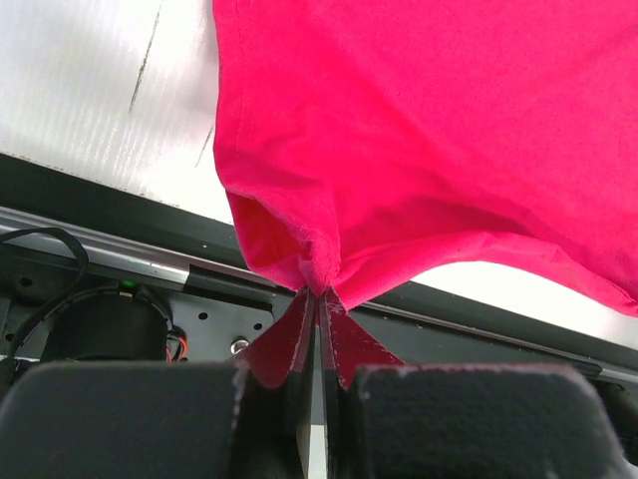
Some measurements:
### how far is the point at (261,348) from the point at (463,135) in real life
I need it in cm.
Straight line: 21.7 cm.

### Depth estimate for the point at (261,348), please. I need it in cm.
Its depth is about 8.4 cm.

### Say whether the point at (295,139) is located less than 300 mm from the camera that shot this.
yes

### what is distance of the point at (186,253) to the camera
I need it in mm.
It's about 254 mm away.

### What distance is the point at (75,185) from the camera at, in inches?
Somewhere near 8.3 in.

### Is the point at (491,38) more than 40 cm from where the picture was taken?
no

